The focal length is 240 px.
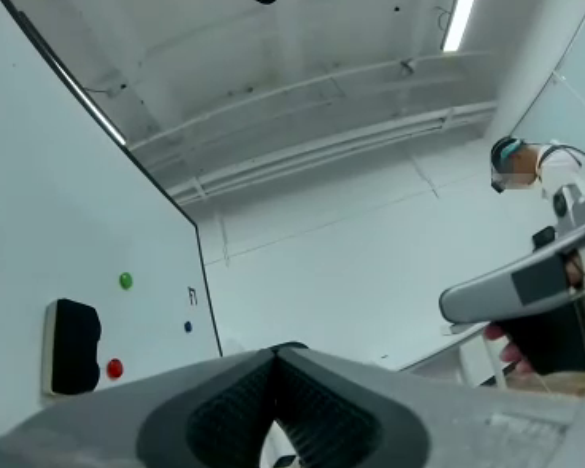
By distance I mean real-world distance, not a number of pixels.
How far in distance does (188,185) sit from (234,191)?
79.5cm

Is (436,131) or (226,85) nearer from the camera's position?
(226,85)

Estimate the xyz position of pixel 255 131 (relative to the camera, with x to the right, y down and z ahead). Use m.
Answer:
(-0.431, -1.232, 2.687)

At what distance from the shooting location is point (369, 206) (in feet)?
9.200

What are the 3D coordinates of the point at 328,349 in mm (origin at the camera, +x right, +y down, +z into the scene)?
(357, 1106, 2192)

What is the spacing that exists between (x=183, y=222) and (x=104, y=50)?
215.3 centimetres

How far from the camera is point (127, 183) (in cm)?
48.5

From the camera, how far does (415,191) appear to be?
9.356 ft

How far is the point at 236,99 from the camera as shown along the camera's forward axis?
2562 millimetres

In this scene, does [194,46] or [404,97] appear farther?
[404,97]

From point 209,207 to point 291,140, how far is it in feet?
4.343

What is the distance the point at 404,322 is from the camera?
2.276 metres

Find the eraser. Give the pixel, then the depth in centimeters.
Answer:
[75, 344], 19.9 centimeters

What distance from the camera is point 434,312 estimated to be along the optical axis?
229.4 centimetres

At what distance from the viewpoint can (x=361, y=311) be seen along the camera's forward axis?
7.670 ft

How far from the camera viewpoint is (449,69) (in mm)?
2758

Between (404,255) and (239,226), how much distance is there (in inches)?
74.74

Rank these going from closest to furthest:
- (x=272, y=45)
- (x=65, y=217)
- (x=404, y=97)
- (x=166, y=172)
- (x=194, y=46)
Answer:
1. (x=65, y=217)
2. (x=194, y=46)
3. (x=272, y=45)
4. (x=166, y=172)
5. (x=404, y=97)
